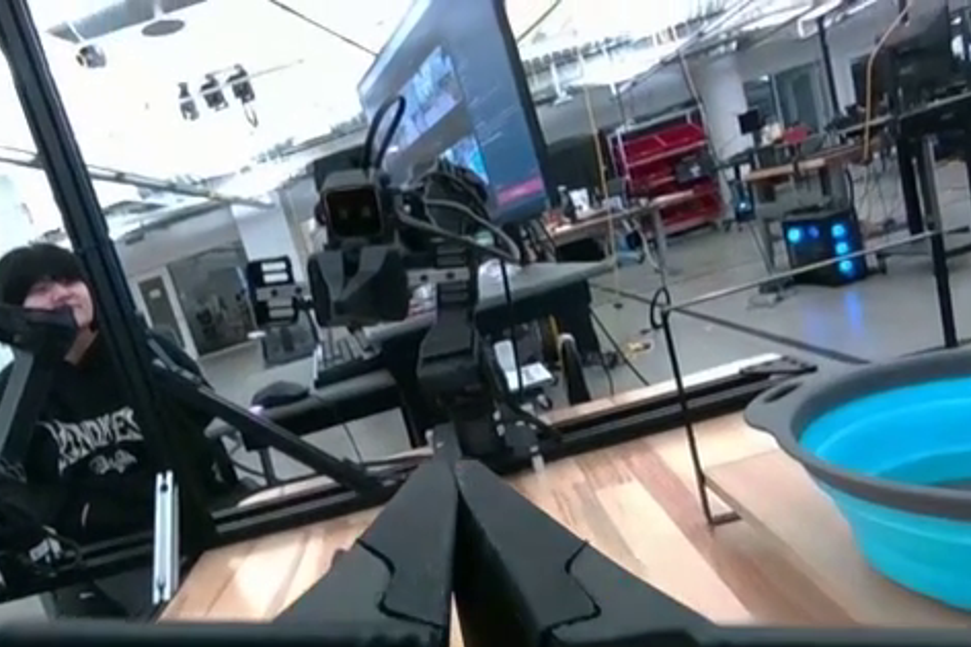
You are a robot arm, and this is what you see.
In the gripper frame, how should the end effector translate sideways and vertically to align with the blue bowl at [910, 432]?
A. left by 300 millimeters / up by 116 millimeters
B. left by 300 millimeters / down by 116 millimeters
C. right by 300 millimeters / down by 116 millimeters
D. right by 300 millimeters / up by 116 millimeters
C.
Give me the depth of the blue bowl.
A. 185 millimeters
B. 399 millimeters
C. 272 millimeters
B.
